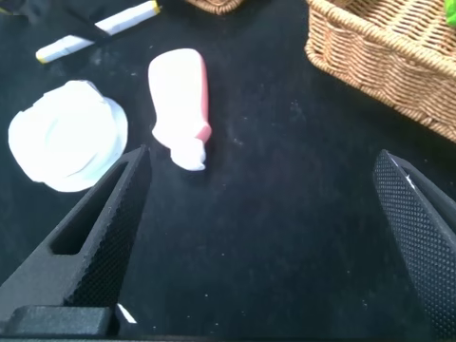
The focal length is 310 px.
Q1. To grasp the bottle at (x=177, y=69), what opening width is needed? Measure in cm. Tell me briefly.
A1. Around 4.7 cm, I'd say.

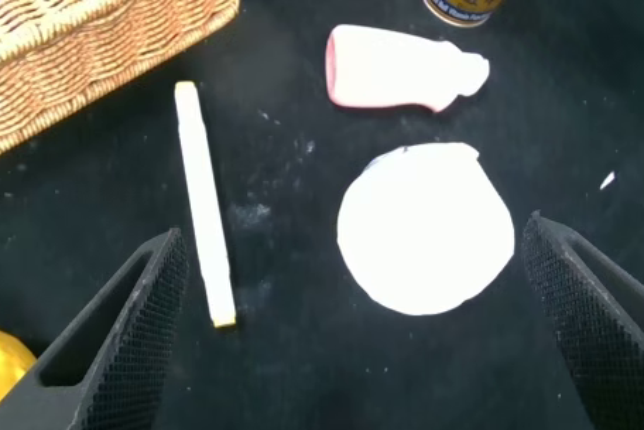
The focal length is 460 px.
Q2. To grasp the pink bottle, what opening width is needed? Measure in cm. Tell me briefly.
A2. Around 4.9 cm, I'd say.

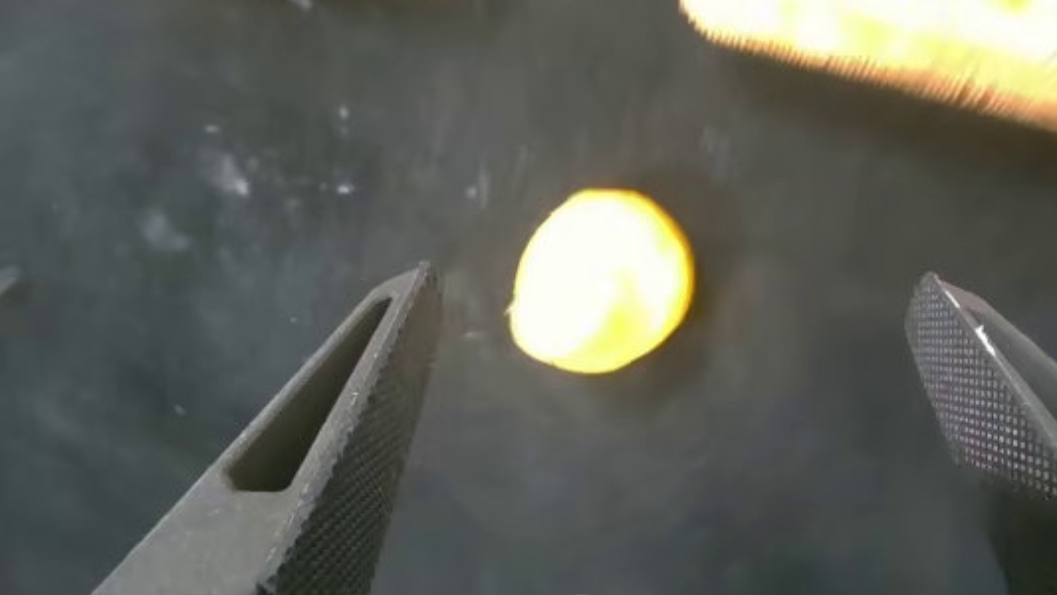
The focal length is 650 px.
Q3. To grasp the yellow pear-shaped fruit, what opening width is needed? Measure in cm. Tell me briefly.
A3. Around 6.3 cm, I'd say.

